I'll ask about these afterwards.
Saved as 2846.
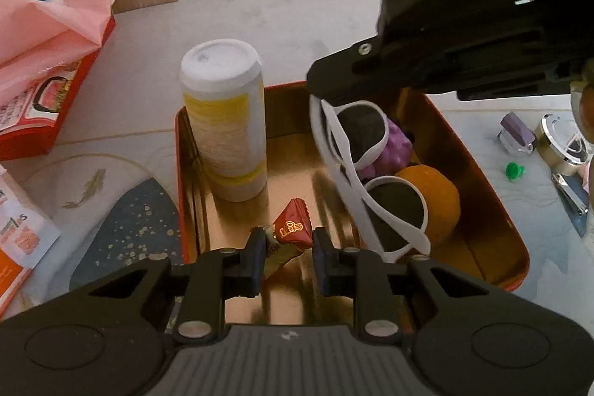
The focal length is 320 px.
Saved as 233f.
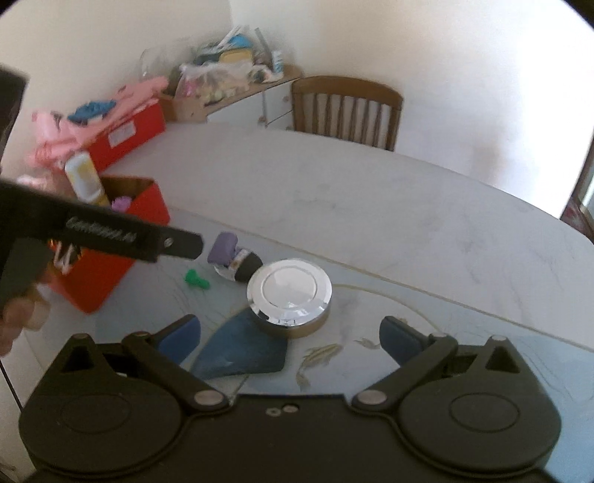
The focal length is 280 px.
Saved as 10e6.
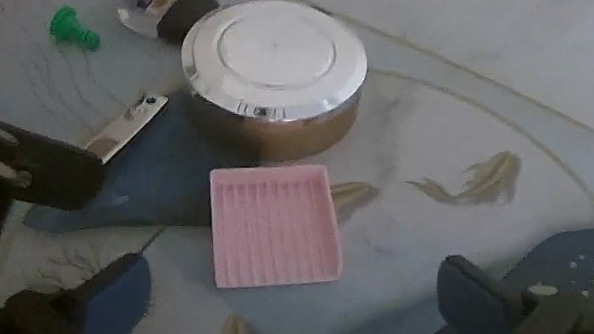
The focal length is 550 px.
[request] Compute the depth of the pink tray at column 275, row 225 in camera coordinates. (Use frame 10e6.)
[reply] 18.6 cm
